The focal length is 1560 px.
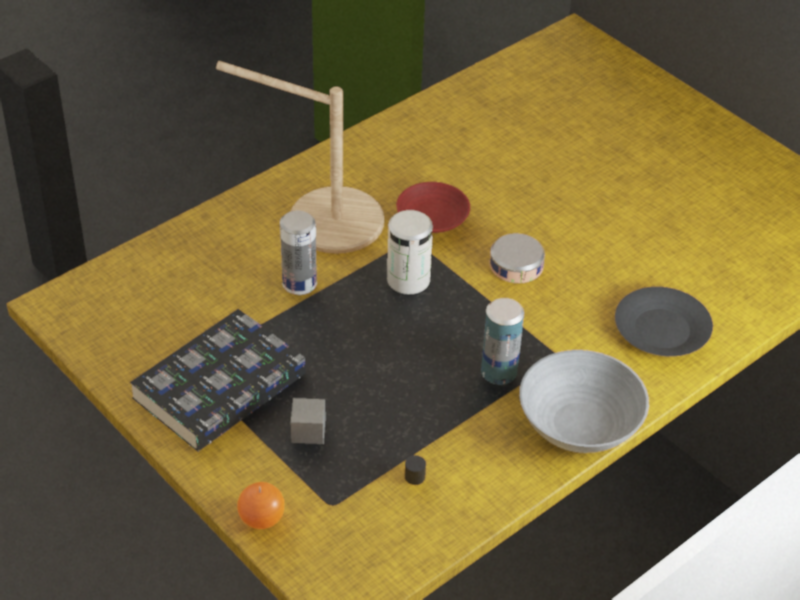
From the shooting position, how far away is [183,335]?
2350 millimetres

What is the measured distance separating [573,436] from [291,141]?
2007mm

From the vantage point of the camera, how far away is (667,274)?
247.0cm

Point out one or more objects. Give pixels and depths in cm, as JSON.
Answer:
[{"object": "cap", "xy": [415, 470], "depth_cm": 213.8}]

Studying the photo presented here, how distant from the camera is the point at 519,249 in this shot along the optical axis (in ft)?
8.043

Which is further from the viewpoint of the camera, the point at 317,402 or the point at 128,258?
the point at 128,258

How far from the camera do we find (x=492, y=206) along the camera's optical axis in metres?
2.575

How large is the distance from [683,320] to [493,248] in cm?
31.4

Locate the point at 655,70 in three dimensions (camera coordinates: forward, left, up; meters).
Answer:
(2.852, -0.466, 0.419)

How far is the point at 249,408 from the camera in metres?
2.233

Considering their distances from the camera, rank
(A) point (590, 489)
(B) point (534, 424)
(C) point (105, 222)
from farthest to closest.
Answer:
1. (C) point (105, 222)
2. (A) point (590, 489)
3. (B) point (534, 424)

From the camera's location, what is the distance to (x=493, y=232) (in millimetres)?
2530

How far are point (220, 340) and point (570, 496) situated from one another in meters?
1.196

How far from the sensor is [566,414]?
2252 millimetres

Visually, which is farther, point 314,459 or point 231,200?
point 231,200

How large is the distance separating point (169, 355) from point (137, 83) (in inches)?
82.36

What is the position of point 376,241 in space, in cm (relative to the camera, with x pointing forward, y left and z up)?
(250.8, 3.8, 9.4)

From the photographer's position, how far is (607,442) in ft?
7.246
